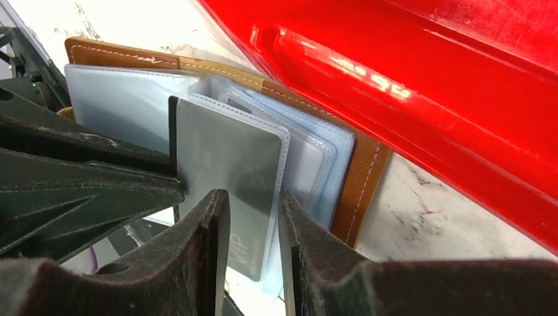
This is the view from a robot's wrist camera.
Query: Quick one: the grey card located at column 231, row 158 or the red bin located at column 453, row 74, which is farther out from the camera?
Result: the grey card
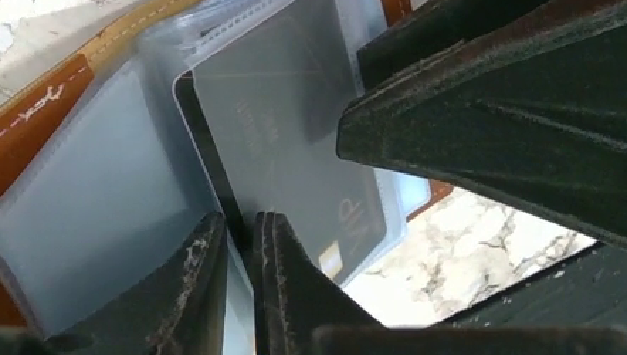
Query: Quick one: pixel column 281, row 344 or pixel column 376, row 57, which is farther out from the camera?
Result: pixel column 376, row 57
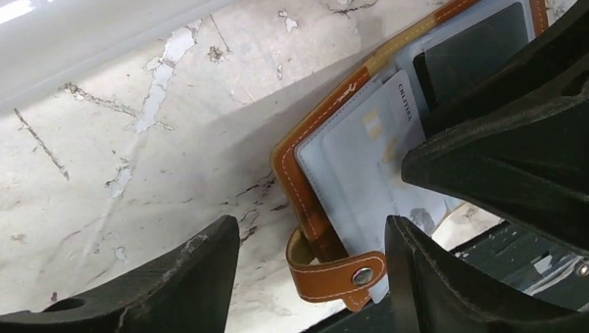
Query: Quick one: pixel column 58, row 100 or pixel column 537, row 14, which is farther out from the camera?
Result: pixel column 537, row 14
